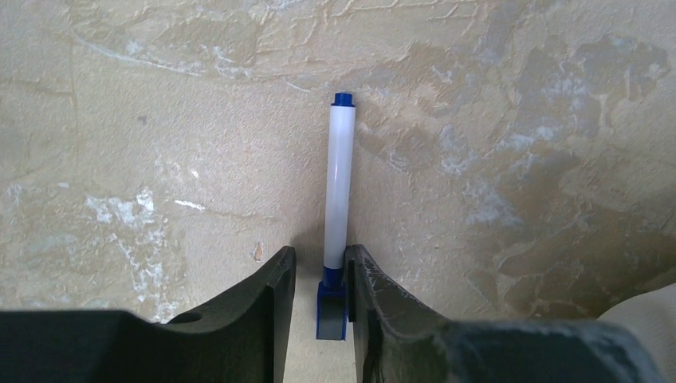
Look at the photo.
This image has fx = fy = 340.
- Please give distance of the spot at (x=239, y=347) from the spot at (x=245, y=197). Report lengths in millimetres. Reply in plain English.
- The segment joining the spot at (x=239, y=347) and the spot at (x=245, y=197) has a length of 92 millimeters.
- Please give distance of the spot at (x=245, y=207) from the spot at (x=463, y=233). Report lengths in millimetres. Reply in plain English.
- The segment joining the spot at (x=245, y=207) and the spot at (x=463, y=233) has a length of 96 millimeters.
- Please give distance of the spot at (x=248, y=347) from the spot at (x=249, y=286). Report lengths in millimetres. Reply in plain English.
- The segment joining the spot at (x=248, y=347) and the spot at (x=249, y=286) has a length of 30 millimeters.
- distance from camera to the spot at (x=463, y=233) in millimetres? Reply in plain English.
- In camera coordinates, the spot at (x=463, y=233) has a depth of 151 millimeters.
